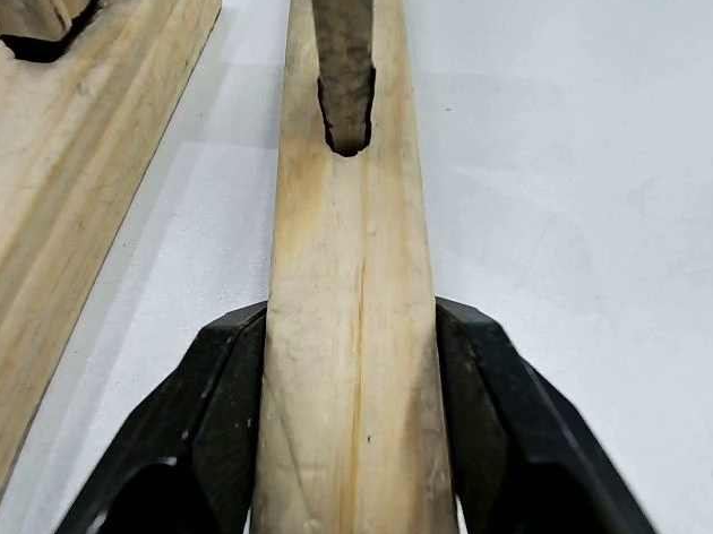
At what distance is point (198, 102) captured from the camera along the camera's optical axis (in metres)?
0.148

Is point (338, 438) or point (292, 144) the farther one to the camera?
point (292, 144)

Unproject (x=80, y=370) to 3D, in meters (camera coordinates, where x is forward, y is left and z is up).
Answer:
(0.100, 0.082, -0.031)

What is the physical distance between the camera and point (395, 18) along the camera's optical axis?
4.85 inches

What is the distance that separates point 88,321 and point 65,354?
1.1 cm

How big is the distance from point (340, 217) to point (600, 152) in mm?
111

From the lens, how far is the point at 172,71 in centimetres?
14.4

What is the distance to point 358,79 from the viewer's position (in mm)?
83

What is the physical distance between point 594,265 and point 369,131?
0.086 m

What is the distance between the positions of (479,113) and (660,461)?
0.427ft

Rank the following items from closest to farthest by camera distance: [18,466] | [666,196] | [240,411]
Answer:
1. [240,411]
2. [18,466]
3. [666,196]

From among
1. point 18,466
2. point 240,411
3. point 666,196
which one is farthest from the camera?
point 666,196

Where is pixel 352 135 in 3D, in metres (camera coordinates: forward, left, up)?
(0.095, 0.001, 0.035)

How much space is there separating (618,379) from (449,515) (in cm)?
7.1

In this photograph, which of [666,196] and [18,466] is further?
[666,196]

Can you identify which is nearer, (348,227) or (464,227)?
(348,227)

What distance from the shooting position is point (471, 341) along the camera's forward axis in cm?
6.6

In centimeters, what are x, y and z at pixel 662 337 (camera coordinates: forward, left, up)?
(10.5, -9.3, -2.2)

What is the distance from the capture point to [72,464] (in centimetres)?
8.9

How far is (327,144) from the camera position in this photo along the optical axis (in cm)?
10.0

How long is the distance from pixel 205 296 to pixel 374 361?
63 millimetres

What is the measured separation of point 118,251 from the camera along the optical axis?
4.62 inches

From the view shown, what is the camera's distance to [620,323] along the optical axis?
4.20 inches
